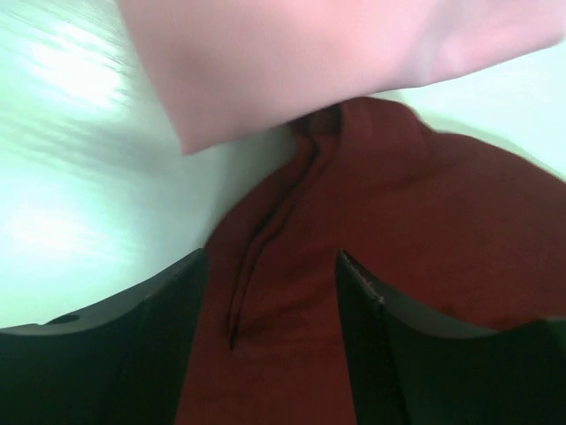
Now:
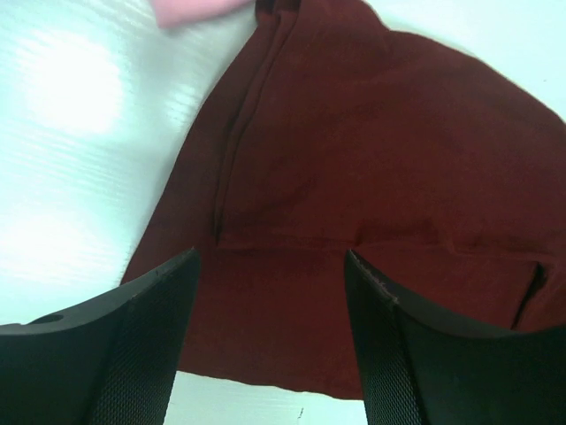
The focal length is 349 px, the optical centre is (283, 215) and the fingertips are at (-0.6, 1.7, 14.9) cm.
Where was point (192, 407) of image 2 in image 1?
out of view
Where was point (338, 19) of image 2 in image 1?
[380, 143]
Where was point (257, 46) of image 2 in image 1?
[290, 172]
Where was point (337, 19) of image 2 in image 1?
[379, 142]
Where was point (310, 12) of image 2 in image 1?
[352, 139]
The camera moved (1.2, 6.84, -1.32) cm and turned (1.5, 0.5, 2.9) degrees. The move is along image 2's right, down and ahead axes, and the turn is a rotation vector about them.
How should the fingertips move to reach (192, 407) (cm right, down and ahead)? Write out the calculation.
Same point in image 1: out of view, so can't triangulate
Depth by eye ≈ 27.3 cm
Right of the camera ≈ -7.1 cm
Down from the camera ≈ 15.2 cm
From the fingertips = (right, down, depth) − fingertips = (-7.1, 15.2, 27.3) − (-0.6, 1.7, 14.9) = (-6.5, 13.5, 12.4) cm
Is that point where the fingertips would close? no
